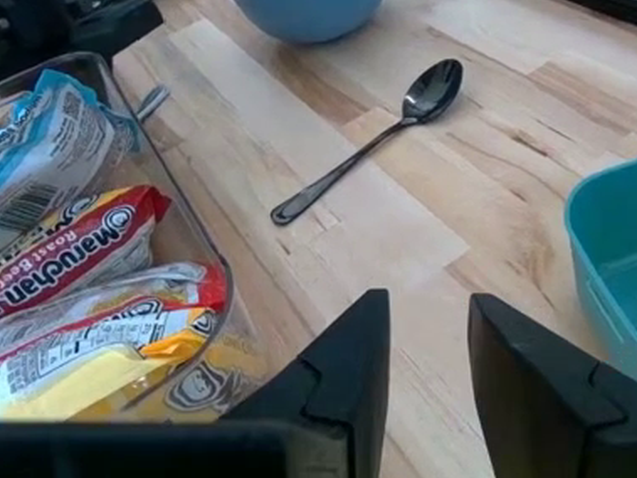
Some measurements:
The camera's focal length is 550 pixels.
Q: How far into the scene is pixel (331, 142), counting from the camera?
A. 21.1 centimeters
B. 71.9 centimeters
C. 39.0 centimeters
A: C.
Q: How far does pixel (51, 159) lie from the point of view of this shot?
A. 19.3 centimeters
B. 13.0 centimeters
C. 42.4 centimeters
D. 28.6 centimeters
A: D.
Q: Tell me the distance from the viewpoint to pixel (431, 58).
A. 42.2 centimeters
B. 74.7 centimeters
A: A.
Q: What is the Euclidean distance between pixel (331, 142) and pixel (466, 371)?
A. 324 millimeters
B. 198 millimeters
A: B.
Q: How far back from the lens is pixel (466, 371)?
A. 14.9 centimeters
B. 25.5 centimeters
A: B.
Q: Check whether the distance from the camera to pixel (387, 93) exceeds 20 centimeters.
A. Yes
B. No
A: A.
